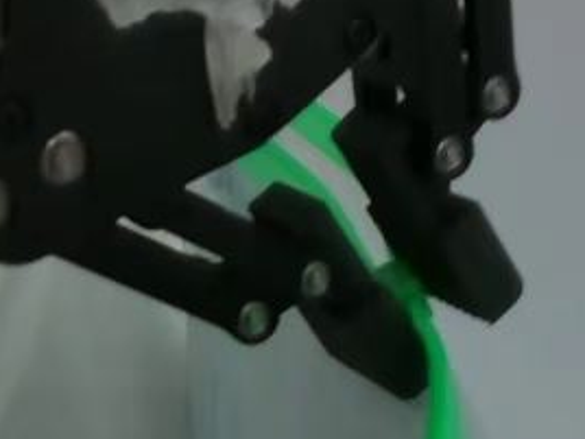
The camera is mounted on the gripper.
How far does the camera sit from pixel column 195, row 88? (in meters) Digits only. 0.144
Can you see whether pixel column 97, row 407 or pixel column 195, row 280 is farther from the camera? pixel column 97, row 407
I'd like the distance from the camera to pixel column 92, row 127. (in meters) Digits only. 0.139
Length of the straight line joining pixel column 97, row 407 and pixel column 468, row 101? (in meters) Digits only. 0.220
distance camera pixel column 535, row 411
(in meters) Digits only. 0.429
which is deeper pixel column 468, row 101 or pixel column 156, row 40 pixel column 468, row 101
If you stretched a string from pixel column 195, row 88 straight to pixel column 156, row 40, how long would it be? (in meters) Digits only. 0.008
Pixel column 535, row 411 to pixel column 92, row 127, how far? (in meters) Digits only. 0.314
